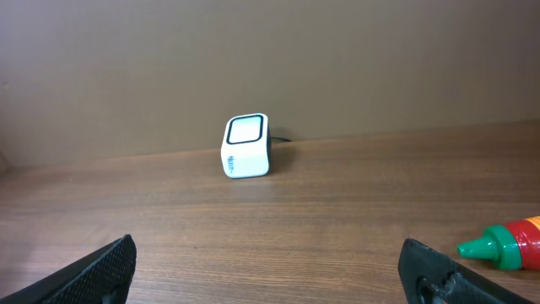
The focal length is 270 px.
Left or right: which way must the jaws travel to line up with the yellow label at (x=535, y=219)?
Right.

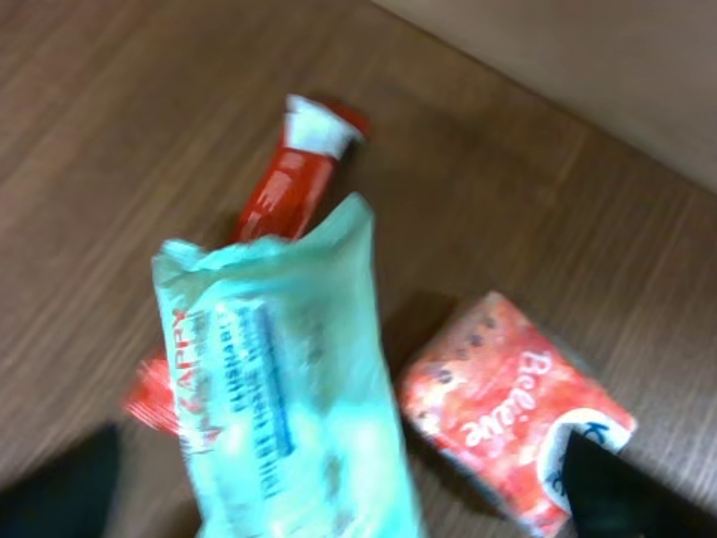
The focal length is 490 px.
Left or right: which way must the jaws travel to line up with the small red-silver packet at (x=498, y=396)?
Right.

